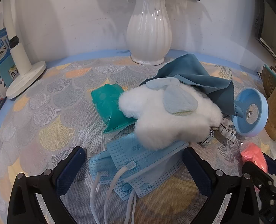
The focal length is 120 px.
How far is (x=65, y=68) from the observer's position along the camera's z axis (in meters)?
0.216

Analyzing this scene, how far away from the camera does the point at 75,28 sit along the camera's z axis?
0.217 m

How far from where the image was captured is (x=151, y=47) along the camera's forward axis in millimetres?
183

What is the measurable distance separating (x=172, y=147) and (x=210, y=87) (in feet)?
0.215

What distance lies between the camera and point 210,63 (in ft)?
0.882

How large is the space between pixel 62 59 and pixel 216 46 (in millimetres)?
494

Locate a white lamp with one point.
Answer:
(26, 78)

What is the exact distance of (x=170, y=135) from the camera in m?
0.073

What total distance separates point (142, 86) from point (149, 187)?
0.289 feet

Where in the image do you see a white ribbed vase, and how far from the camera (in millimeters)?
(149, 33), 162 millimeters

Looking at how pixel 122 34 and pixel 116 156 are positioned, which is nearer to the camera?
pixel 116 156

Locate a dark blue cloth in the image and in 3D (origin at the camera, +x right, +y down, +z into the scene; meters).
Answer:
(200, 76), at (0.064, -0.036, 0.105)

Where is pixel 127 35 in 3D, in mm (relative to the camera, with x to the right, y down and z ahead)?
(-20, -150, 191)

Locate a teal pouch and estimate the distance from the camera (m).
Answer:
(111,109), 0.104 m

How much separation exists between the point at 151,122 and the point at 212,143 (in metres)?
0.095

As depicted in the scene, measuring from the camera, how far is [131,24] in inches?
6.65

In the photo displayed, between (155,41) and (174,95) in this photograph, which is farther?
(155,41)

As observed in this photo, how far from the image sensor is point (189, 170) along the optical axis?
86mm

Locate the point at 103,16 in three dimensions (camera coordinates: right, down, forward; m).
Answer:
(-0.084, -0.240, 0.211)

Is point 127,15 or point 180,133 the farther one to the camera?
point 127,15

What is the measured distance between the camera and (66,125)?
4.79 inches
